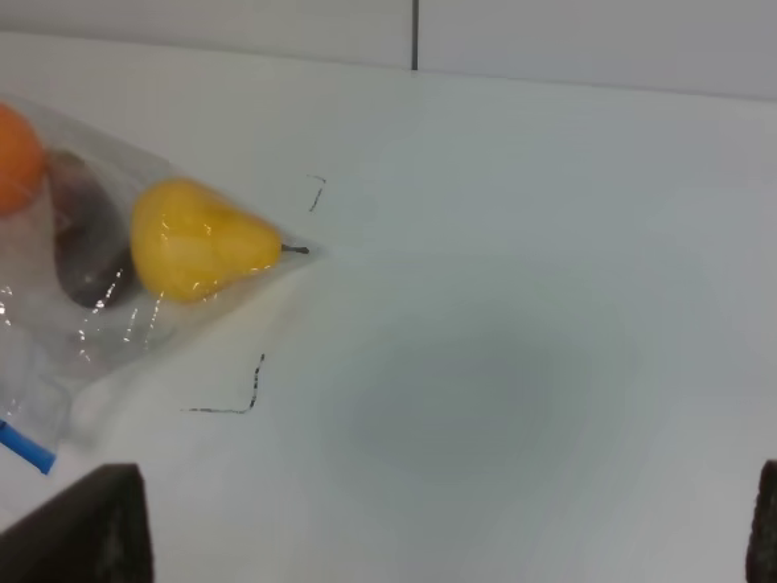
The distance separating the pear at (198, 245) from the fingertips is 38.6 cm.
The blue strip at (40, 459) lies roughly 38.1 cm from the fingertips.
